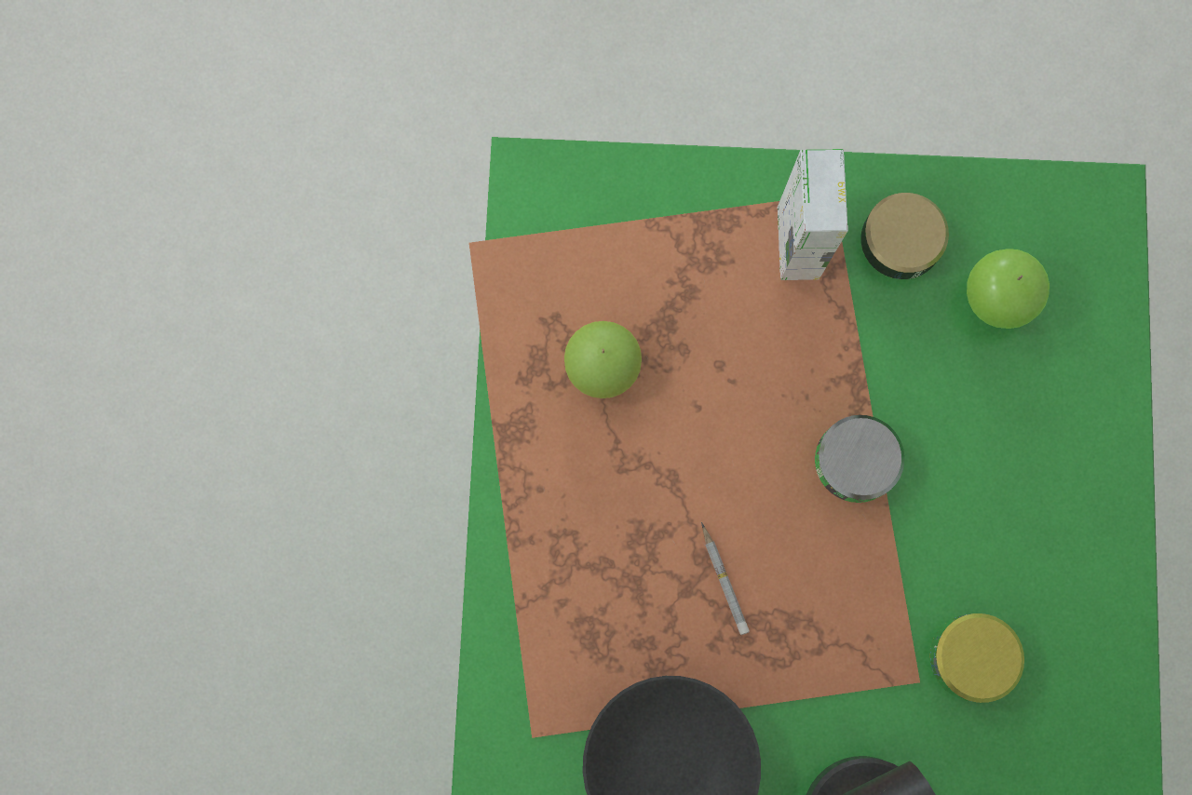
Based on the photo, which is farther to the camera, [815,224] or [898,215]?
[898,215]

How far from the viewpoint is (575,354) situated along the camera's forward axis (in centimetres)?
137.2

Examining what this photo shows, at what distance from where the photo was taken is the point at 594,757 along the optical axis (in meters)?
1.33

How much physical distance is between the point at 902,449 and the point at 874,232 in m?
0.22

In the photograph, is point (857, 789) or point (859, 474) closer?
point (857, 789)

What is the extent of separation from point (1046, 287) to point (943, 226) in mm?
119

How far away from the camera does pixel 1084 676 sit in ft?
4.52

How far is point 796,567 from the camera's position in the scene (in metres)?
1.40

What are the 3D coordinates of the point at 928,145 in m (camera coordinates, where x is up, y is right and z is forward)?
(0.417, 0.550, 2.311)

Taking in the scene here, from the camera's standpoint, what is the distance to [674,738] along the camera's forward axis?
1363mm

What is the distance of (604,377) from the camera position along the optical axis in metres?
1.36

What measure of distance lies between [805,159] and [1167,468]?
1.21 meters

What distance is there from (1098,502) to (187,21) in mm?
1690

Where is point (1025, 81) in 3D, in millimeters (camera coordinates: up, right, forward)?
(527, 717, 2331)

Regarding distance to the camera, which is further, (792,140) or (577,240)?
(792,140)

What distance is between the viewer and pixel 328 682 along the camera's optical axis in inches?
84.85

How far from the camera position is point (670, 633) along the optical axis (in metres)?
1.39
